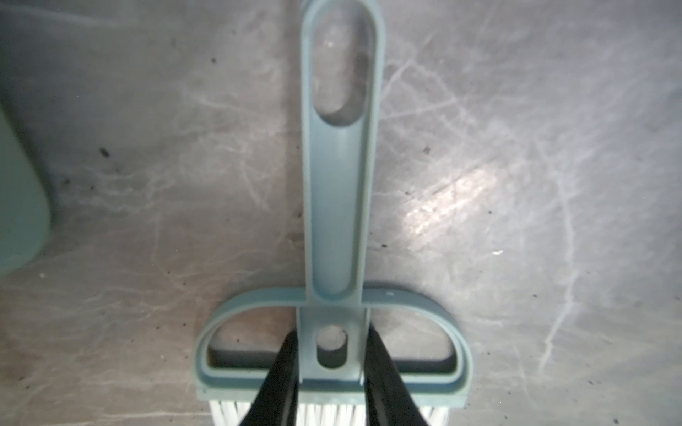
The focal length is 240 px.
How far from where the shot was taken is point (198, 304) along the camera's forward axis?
9.1 centimetres

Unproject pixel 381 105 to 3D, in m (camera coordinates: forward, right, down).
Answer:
(0.064, 0.013, -0.026)

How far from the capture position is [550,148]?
0.067 m

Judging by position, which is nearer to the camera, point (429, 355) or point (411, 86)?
point (411, 86)

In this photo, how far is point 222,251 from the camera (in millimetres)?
82

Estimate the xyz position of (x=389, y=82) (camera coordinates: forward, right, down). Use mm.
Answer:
(62, 15, -30)

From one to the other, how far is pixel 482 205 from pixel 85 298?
146mm

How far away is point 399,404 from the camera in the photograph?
6.4 centimetres

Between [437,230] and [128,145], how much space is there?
96mm

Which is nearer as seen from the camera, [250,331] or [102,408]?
[250,331]

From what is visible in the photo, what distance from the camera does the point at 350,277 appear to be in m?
0.080

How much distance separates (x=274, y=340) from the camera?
9.7cm

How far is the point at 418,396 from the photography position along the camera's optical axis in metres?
0.096

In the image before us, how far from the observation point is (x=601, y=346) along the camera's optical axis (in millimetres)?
94

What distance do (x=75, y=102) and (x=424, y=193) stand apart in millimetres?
102

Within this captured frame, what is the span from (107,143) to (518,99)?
115 millimetres
